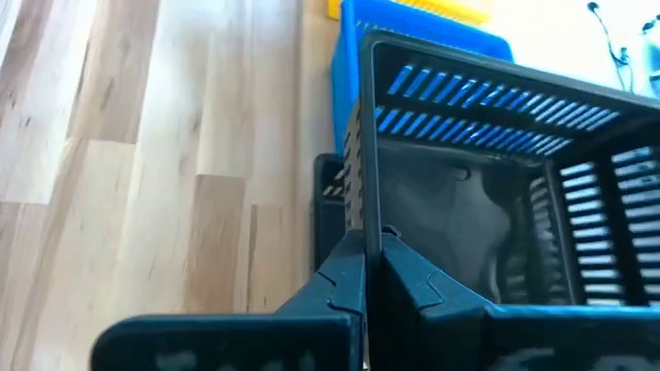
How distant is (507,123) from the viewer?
0.584 feet

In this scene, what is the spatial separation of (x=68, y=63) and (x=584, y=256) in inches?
14.73

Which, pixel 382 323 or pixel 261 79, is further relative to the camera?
pixel 261 79

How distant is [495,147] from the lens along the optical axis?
0.199 m

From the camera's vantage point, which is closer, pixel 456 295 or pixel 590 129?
pixel 456 295

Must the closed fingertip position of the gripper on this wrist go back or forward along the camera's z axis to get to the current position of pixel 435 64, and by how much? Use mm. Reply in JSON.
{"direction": "forward", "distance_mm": 29}

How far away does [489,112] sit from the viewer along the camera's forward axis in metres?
0.169

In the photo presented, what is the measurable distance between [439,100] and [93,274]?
24.1 centimetres

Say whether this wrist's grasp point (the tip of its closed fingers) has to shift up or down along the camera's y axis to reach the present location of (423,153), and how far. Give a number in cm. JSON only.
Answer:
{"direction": "up", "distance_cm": 3.7}

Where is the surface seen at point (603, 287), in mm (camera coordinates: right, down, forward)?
(152, 57, 189)

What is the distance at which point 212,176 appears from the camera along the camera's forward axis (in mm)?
267

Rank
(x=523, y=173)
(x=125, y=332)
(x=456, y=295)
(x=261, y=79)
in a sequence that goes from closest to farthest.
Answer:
(x=125, y=332)
(x=456, y=295)
(x=523, y=173)
(x=261, y=79)

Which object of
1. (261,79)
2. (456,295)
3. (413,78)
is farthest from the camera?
(261,79)

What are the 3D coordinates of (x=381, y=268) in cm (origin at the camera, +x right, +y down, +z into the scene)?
(1.2, 2.1, 8.7)

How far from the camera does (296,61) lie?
326 mm

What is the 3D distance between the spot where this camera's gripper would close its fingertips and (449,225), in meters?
0.088

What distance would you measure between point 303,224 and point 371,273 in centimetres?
20.1

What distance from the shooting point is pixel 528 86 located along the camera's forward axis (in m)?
0.153

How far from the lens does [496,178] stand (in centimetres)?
20.1

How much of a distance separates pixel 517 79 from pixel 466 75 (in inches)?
0.97

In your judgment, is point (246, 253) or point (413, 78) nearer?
point (413, 78)

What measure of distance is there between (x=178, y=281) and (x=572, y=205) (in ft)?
0.877

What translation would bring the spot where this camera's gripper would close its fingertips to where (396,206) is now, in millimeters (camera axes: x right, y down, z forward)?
(21, -8, 64)

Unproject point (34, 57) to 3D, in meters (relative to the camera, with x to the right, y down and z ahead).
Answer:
(-0.217, -0.093, 0.239)

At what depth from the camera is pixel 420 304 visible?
0.062 metres

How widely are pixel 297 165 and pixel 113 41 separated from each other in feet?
0.574

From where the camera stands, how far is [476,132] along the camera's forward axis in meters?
0.184
